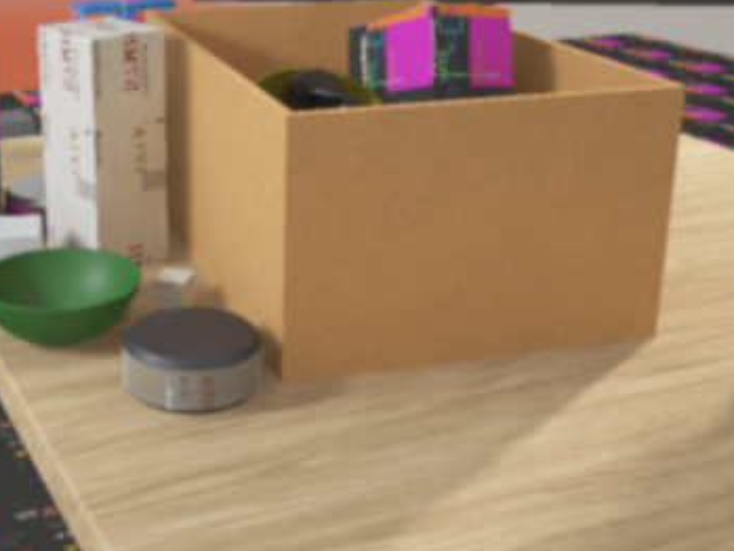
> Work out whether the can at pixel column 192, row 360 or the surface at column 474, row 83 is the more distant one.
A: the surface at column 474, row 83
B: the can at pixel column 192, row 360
A: the surface at column 474, row 83
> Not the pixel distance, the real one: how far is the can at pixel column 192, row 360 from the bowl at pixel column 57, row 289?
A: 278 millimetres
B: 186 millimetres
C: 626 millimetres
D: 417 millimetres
B: 186 millimetres
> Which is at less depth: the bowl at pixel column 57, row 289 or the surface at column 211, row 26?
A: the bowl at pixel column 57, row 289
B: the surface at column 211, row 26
A: the bowl at pixel column 57, row 289
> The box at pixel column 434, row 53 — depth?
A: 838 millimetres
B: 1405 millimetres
A: 838 millimetres
